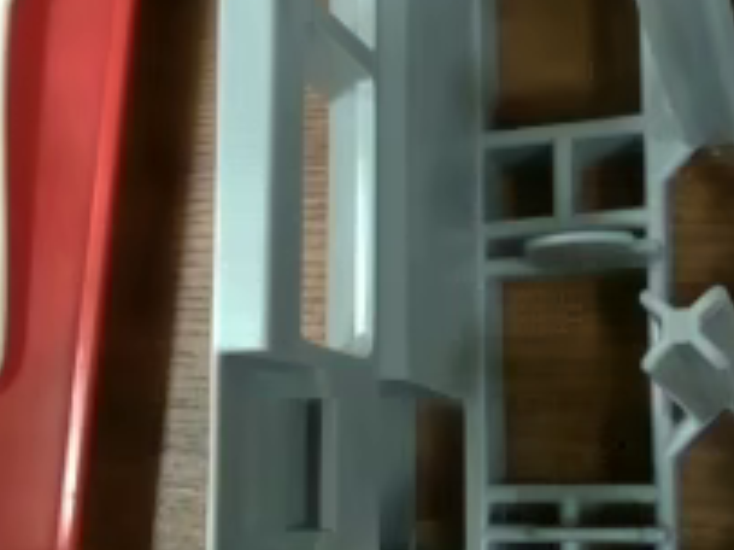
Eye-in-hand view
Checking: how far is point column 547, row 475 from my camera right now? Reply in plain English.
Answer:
The range from the camera to point column 547, row 475 is 240 millimetres.
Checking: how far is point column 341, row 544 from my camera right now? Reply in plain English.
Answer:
The range from the camera to point column 341, row 544 is 180 millimetres.
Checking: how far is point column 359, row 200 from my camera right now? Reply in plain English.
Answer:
The range from the camera to point column 359, row 200 is 197 millimetres.
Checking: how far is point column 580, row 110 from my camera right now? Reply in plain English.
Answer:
The range from the camera to point column 580, row 110 is 252 millimetres.
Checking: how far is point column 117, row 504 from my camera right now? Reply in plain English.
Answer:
The range from the camera to point column 117, row 504 is 278 millimetres.
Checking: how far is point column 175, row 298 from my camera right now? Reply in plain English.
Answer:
The range from the camera to point column 175, row 298 is 283 millimetres.
